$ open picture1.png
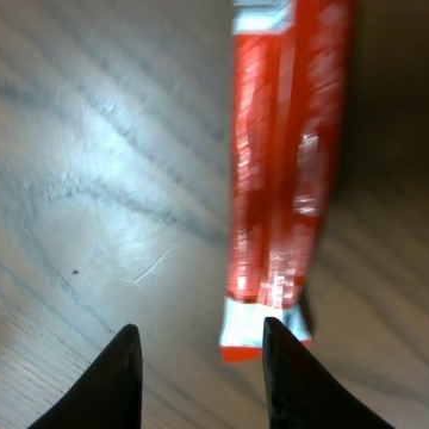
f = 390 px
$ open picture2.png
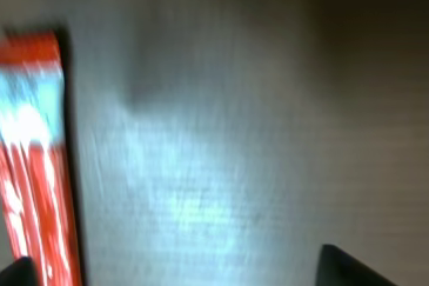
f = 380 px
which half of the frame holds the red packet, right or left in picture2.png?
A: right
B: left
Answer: B
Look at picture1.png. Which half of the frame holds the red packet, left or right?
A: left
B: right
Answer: B
